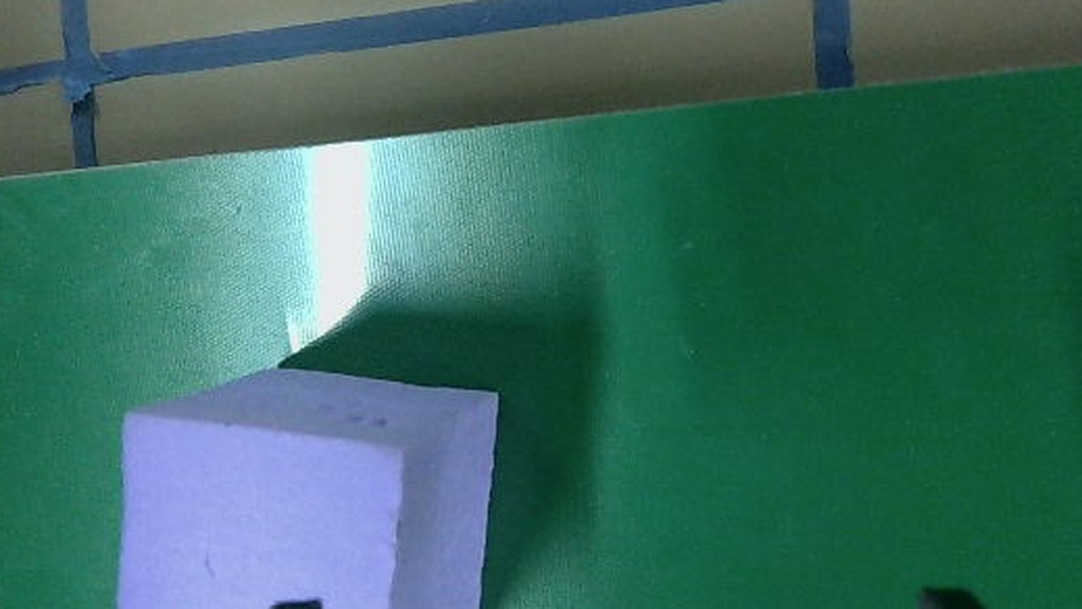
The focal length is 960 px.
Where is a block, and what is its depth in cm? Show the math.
Pixel: (276, 484)
Endpoints: (121, 550), (478, 582)
Span in pixels = sqrt((478 - 121)**2 + (582 - 550)**2) = 358 px
Real span ~ 7.8 cm
Depth = focal length * real span / span in pixels = 960 * 7.8 / 358 = 20.9 cm
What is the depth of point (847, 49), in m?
0.270
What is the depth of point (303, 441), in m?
0.189
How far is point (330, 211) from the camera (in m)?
0.237
